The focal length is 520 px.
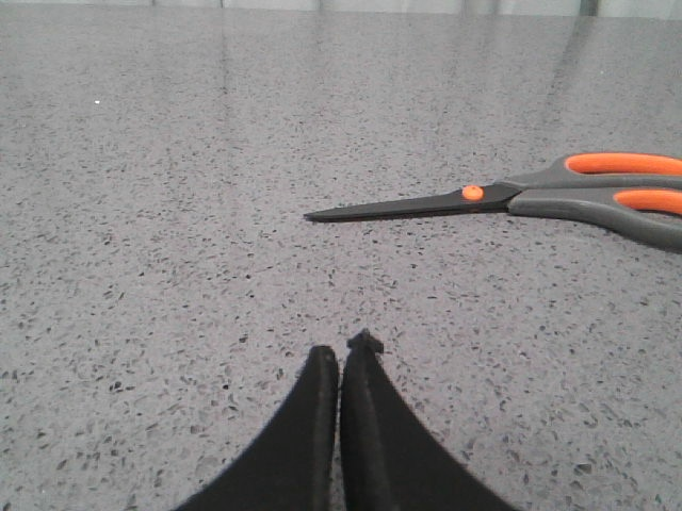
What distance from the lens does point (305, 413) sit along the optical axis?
0.08m

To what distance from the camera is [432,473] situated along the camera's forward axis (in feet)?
0.23

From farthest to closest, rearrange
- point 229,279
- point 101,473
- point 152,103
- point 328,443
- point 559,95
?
point 559,95 > point 152,103 > point 229,279 > point 101,473 > point 328,443

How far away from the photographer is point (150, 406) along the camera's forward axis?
159mm

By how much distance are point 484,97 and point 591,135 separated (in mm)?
82

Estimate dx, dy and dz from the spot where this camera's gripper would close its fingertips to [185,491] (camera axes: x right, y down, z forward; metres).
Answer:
(-0.040, 0.034, 0.022)

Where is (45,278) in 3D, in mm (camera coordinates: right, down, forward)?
(-115, 17, 205)

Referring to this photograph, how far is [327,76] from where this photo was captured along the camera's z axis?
1.345 feet

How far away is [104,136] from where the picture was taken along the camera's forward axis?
0.31 metres

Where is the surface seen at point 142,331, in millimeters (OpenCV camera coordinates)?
(-69, 34, 184)

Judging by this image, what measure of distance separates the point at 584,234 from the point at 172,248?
7.24 inches

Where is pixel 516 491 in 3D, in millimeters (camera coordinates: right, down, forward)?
(47, 69, 141)

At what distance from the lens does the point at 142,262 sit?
214 mm

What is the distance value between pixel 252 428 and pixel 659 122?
0.34m

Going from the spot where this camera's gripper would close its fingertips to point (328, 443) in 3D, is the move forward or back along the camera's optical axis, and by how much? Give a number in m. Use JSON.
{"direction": "back", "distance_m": 0.037}

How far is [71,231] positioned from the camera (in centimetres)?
23.1

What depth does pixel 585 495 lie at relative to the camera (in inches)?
5.55

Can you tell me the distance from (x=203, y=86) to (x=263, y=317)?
24.4 cm

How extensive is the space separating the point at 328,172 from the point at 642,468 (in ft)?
0.62

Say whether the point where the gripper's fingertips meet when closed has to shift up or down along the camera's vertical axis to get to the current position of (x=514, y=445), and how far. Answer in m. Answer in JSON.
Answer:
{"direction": "down", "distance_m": 0.028}

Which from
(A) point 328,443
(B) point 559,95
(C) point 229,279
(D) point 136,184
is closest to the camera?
(A) point 328,443

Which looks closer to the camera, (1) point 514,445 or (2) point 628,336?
(1) point 514,445

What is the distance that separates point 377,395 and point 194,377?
3.79 inches

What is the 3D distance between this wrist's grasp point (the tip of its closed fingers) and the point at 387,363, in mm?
62

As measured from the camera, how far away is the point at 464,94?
15.14 inches

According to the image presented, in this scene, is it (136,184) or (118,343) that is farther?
(136,184)

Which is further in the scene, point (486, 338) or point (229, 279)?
point (229, 279)
